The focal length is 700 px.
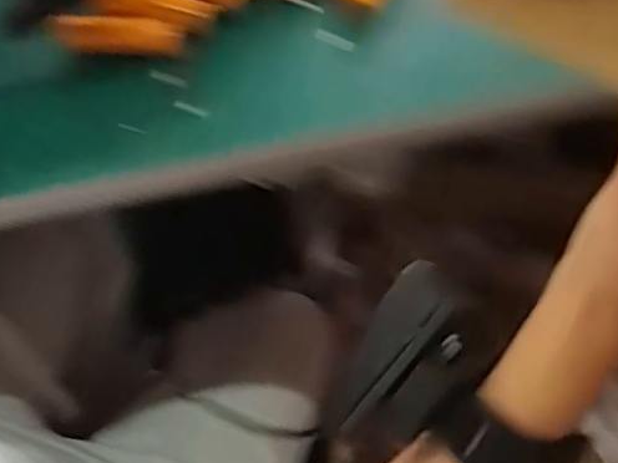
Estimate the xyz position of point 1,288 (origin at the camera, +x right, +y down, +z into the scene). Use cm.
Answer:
(-23.4, 4.3, 53.4)

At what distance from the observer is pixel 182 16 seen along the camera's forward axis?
447 mm

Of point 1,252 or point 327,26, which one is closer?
point 327,26

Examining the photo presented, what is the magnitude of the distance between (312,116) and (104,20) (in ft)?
0.513

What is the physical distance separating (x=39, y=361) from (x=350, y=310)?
1.106 feet

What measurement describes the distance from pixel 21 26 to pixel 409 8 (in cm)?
23.3

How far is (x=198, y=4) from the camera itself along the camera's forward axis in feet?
1.476

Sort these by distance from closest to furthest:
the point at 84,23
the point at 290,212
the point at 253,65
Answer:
the point at 84,23 < the point at 253,65 < the point at 290,212

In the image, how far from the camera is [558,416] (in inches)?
9.41

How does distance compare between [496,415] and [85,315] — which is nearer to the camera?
[496,415]

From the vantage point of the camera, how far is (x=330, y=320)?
0.751 m

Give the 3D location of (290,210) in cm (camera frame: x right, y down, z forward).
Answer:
(-2.8, -3.2, 109.0)

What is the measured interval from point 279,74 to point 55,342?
0.323m

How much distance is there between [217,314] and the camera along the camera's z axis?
760 mm

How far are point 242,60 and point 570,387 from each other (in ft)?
1.082

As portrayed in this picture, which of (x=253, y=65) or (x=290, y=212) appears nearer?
(x=253, y=65)

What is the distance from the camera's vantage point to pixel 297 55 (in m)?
0.468

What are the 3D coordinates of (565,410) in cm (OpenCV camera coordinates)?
(8.7, 6.0, 23.8)

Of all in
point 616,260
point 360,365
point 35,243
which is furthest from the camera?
point 35,243

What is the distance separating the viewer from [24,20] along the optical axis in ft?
1.312

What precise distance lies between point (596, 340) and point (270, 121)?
331mm

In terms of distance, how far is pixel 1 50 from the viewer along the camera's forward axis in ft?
1.425

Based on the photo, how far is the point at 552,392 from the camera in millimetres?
240
